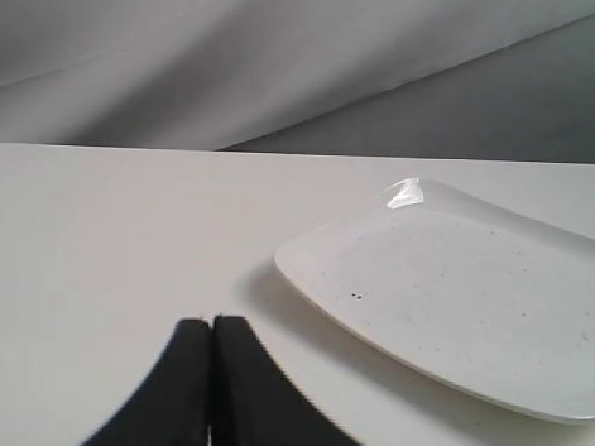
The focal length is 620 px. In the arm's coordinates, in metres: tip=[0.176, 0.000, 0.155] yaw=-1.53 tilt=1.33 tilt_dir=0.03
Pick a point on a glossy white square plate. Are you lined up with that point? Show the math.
Glossy white square plate: at (461, 295)
Going straight down, the gripper lands: below the image
Gap right in the image ≈ 0.182 m
Gap up in the image ≈ 0.250 m
Image right, in the arm's axes = (cos(yaw), sin(yaw)) = (cos(-1.53), sin(-1.53)) = (0.041, -0.999)
Image up, in the arm's axes = (-sin(yaw), cos(yaw)) = (0.999, 0.041)
Move = gap right × image right + gap up × image up = 0.182 × (0.041, -0.999) + 0.250 × (0.999, 0.041) = (0.257, -0.172) m
New position = tip + move = (0.176, 0.000) + (0.257, -0.172) = (0.433, -0.172) m
Distance to move = √(0.257² + (-0.172)²) = 0.309 m
Lined up (within 0.02 m)? 0.309 ≥ 0.02, so no
